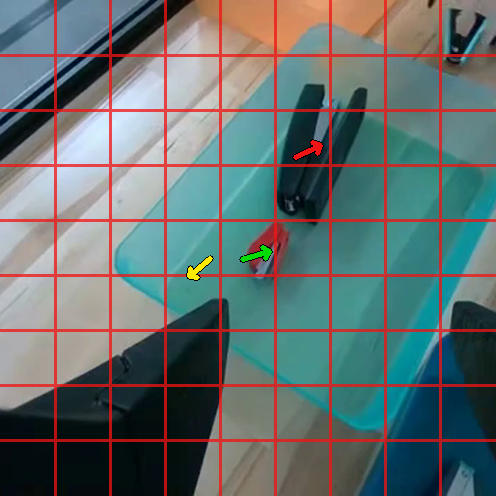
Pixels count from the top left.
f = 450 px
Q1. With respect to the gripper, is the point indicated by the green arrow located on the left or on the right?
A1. Left

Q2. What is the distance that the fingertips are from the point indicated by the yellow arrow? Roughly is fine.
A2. 24 cm

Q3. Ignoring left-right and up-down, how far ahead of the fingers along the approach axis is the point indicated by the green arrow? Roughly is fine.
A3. 21 cm

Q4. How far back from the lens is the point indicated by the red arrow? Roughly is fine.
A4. 36 cm

